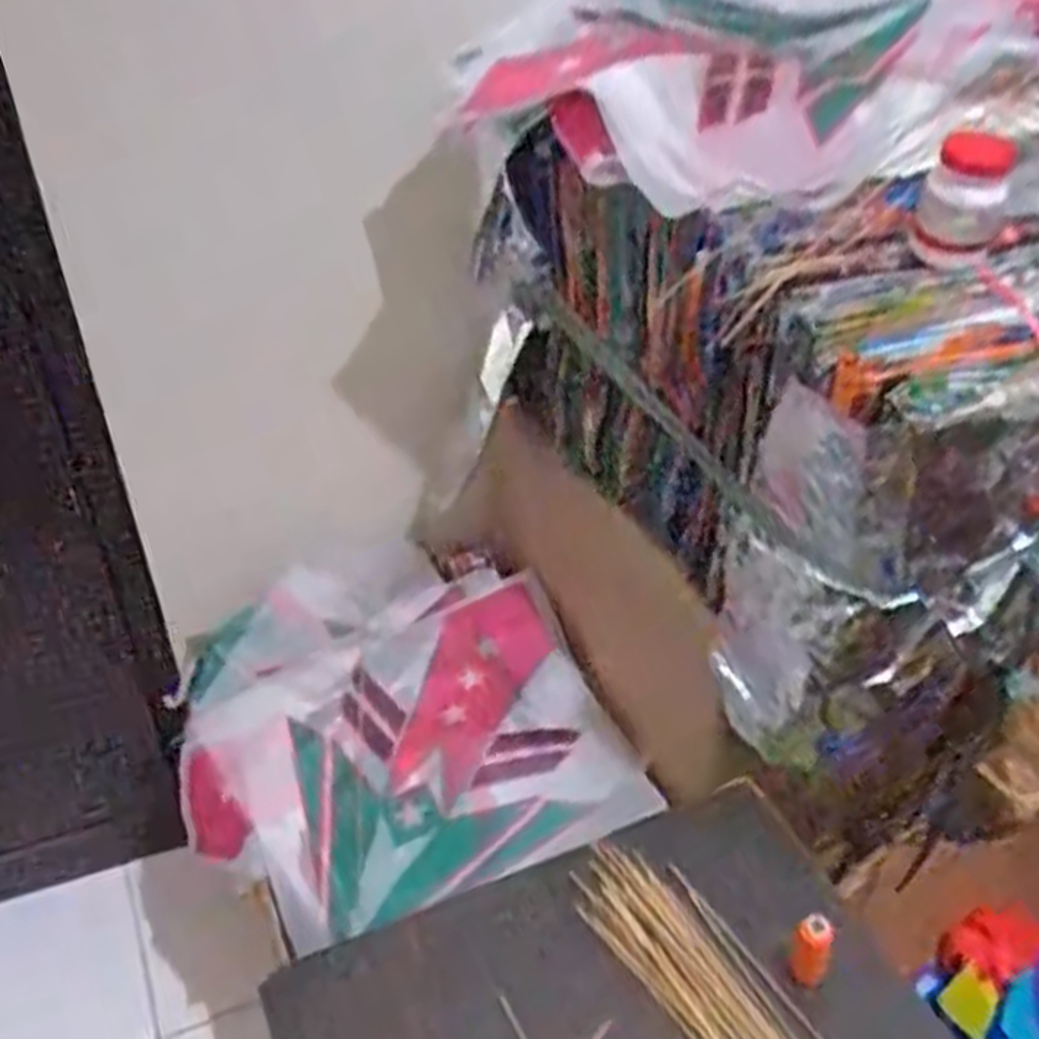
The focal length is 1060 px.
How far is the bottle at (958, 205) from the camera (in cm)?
80.3
